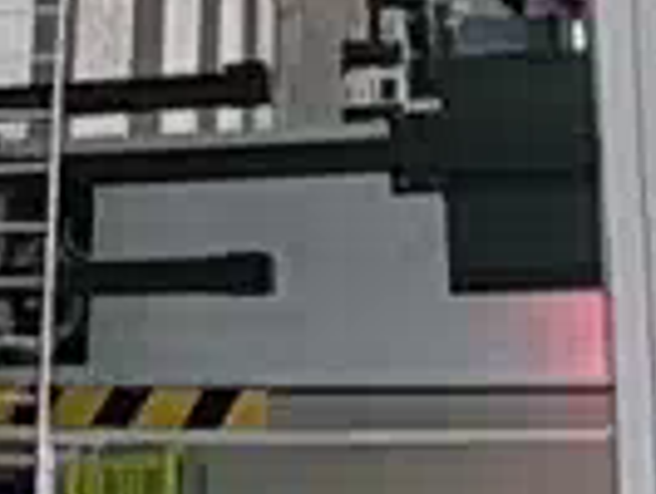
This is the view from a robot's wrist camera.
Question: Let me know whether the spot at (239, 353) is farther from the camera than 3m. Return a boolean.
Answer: False

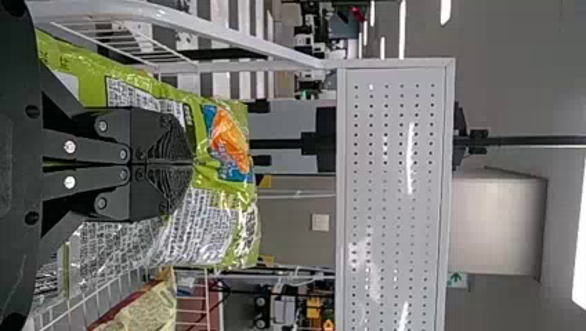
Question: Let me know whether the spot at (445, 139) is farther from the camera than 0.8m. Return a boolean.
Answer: False

